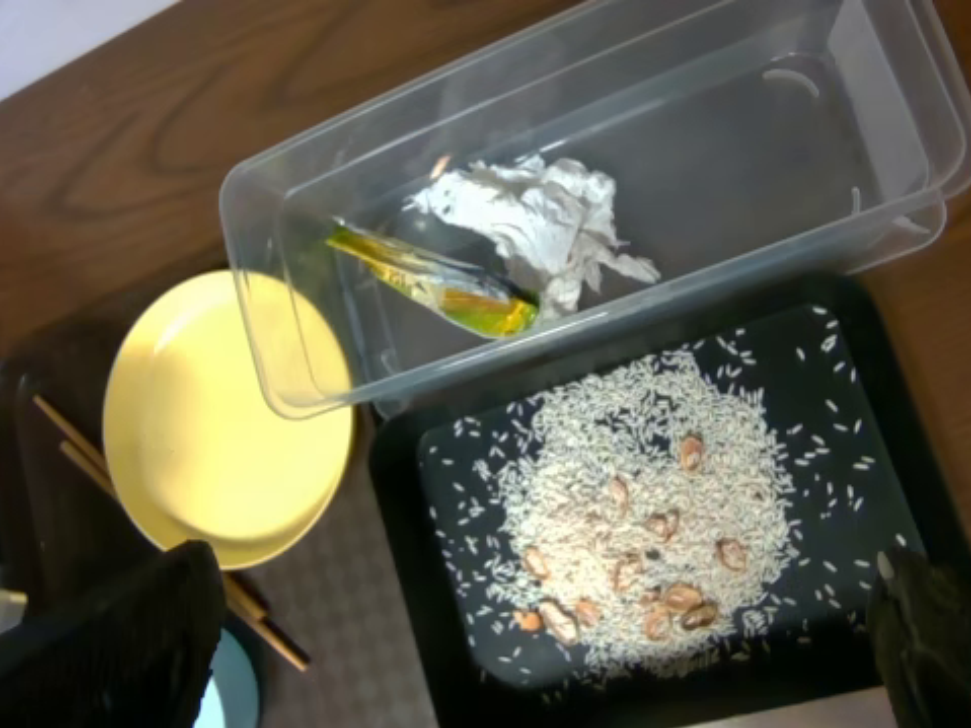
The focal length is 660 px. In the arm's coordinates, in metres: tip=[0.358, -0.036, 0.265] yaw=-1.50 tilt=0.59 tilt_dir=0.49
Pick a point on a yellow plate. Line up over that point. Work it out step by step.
Yellow plate: at (226, 469)
Going straight down, the gripper lands at: (670, 477)
Gap right in the picture ≈ -0.285 m
Gap up in the picture ≈ -0.003 m
Picture right, in the arm's axes = (cos(yaw), sin(yaw)) = (cos(-1.50), sin(-1.50)) = (0.071, -0.997)
Picture up, in the arm's axes = (-sin(yaw), cos(yaw)) = (0.997, 0.071)
Move = gap right × picture right + gap up × picture up = -0.285 × (0.071, -0.997) + (-0.003) × (0.997, 0.071) = (-0.023, 0.284) m
Target = tip + move = (0.358, -0.036) + (-0.023, 0.284) = (0.335, 0.248) m
Distance to move = √((-0.023)² + 0.284²) = 0.285 m
Already lined up (within 0.02 m)? 0.285 ≥ 0.02, so no
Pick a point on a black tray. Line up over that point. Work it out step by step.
Black tray: at (775, 321)
Going straight down, the gripper lands at: (670, 477)
Gap right in the picture ≈ 0.055 m
Gap up in the picture ≈ 0.083 m
Picture right, in the arm's axes = (cos(yaw), sin(yaw)) = (cos(-1.50), sin(-1.50)) = (0.071, -0.997)
Picture up, in the arm's axes = (-sin(yaw), cos(yaw)) = (0.997, 0.071)
Move = gap right × picture right + gap up × picture up = 0.055 × (0.071, -0.997) + 0.083 × (0.997, 0.071) = (0.087, -0.049) m
Target = tip + move = (0.358, -0.036) + (0.087, -0.049) = (0.445, -0.085) m
Distance to move = √(0.087² + (-0.049)²) = 0.100 m
Already lined up (within 0.02 m)? 0.100 ≥ 0.02, so no
